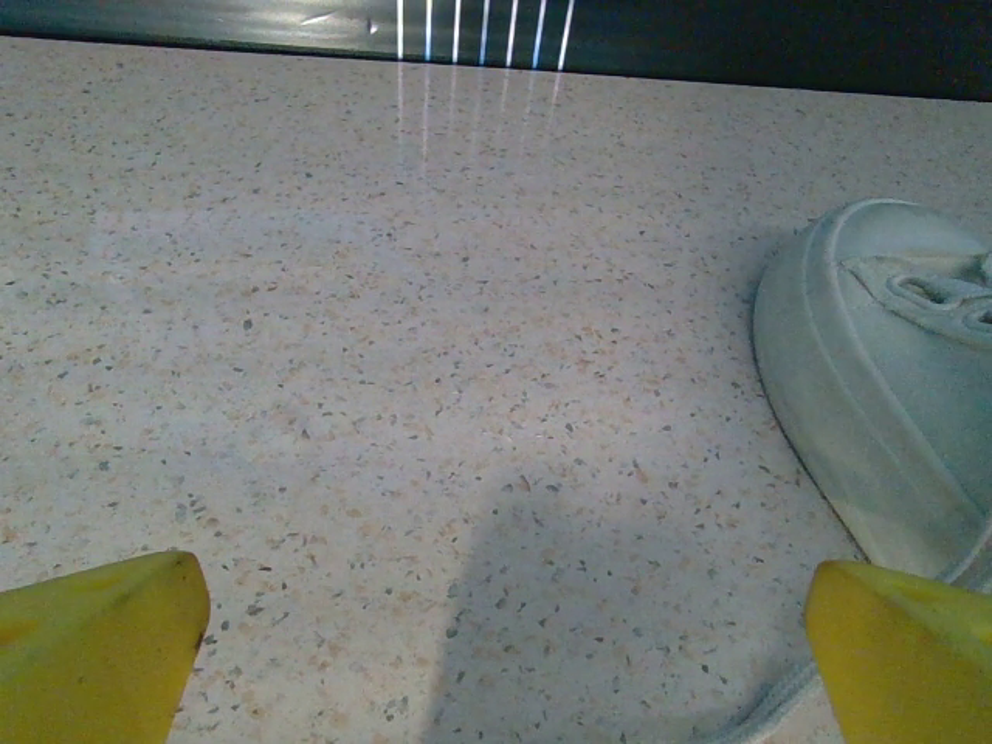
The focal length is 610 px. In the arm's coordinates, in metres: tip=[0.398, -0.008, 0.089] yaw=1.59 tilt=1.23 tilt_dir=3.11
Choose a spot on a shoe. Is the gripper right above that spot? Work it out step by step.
Shoe: pixel (873, 309)
Going straight down, the gripper lands at: (464, 721)
Error right in the picture ≈ 0.151 m
Error up in the picture ≈ 0.141 m
Picture right, in the arm's axes = (cos(yaw), sin(yaw)) = (cos(1.59), sin(1.59)) = (-0.019, 1.000)
Picture up, in the arm's axes = (-sin(yaw), cos(yaw)) = (-1.000, -0.019)
Move = error right · picture right + error up · picture up = 0.151 · (-0.019, 1.000) + 0.141 · (-1.000, -0.019) = (-0.144, 0.148) m
Target = tip + move = (0.398, -0.008) + (-0.144, 0.148) = (0.254, 0.140) m
Length of the move = √((-0.144)² + 0.148²) = 0.206 m
Lined up (within 0.02 m)? 0.206 ≥ 0.02, so no
